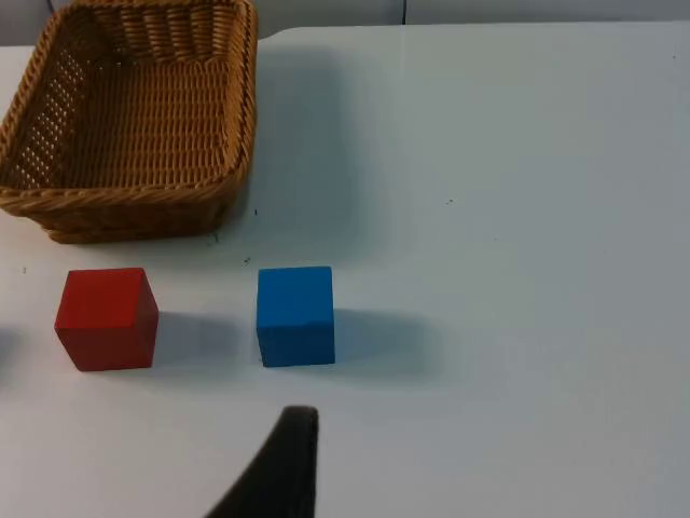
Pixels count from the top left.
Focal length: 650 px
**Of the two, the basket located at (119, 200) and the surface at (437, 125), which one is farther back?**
The surface at (437, 125).

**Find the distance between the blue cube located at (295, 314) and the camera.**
About 16.6 inches.

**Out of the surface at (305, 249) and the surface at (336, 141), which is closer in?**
The surface at (305, 249).

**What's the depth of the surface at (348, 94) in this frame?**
About 26.1 inches.

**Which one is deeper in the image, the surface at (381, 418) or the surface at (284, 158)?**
The surface at (284, 158).

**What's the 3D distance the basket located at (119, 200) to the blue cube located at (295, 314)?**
About 6.1 inches.

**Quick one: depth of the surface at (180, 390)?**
About 17.5 inches.

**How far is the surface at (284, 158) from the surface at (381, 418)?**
About 10.8 inches.

